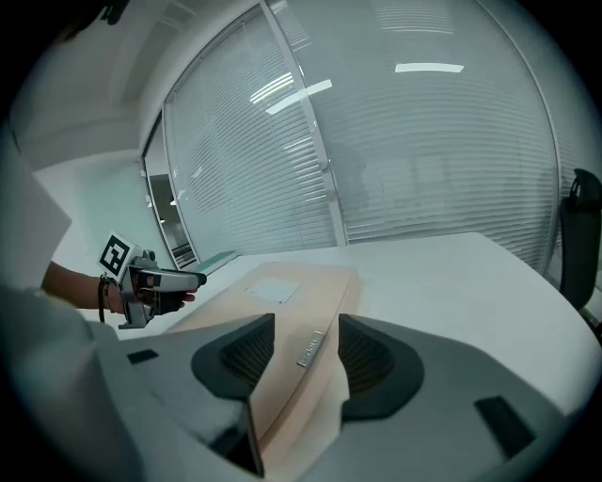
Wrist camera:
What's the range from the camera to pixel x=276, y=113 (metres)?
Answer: 0.431 metres.
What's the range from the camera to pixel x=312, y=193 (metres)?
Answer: 0.495 metres.
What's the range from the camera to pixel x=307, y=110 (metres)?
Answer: 0.374 metres.
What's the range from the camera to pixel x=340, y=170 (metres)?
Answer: 0.423 metres.
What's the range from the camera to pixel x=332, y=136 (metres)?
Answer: 0.392 metres.
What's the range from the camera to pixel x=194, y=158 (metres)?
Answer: 0.667 metres.
